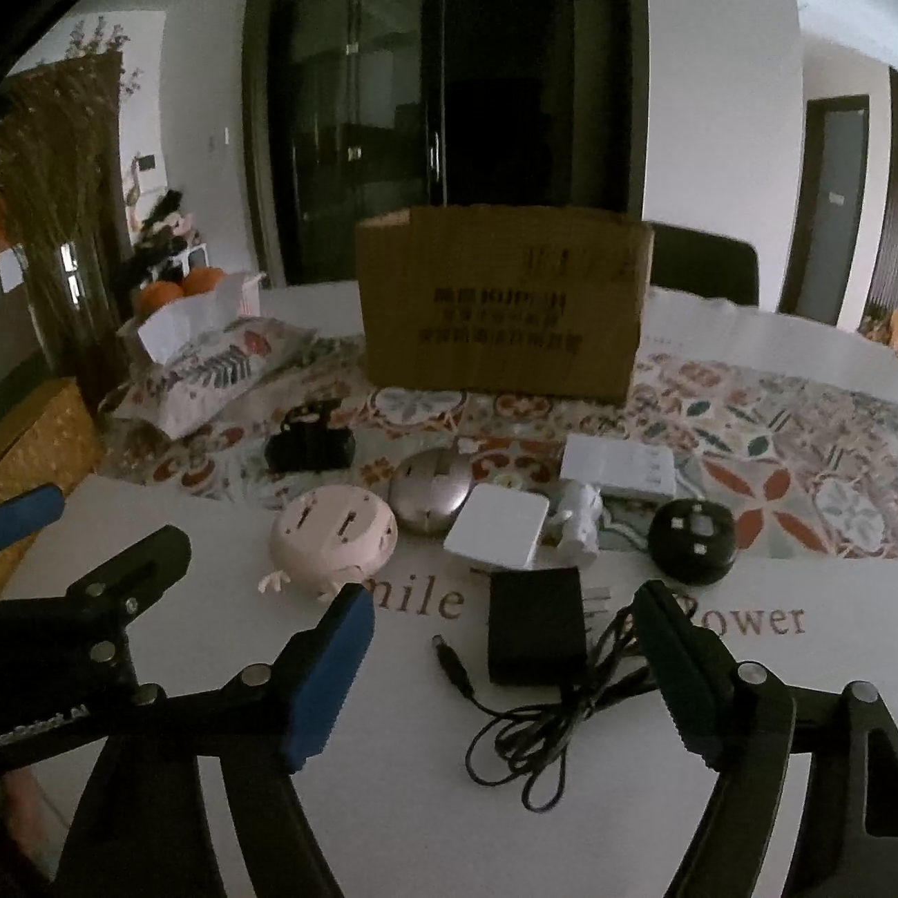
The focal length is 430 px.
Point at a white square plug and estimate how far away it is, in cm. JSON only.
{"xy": [498, 526], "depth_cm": 22.0}
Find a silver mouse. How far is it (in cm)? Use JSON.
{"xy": [430, 491], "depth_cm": 23.3}
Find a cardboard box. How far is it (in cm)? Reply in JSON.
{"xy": [501, 308], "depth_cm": 31.0}
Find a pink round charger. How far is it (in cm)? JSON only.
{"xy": [333, 536], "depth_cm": 19.7}
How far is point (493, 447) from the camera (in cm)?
30.9
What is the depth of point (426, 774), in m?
0.14
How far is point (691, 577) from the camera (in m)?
0.20
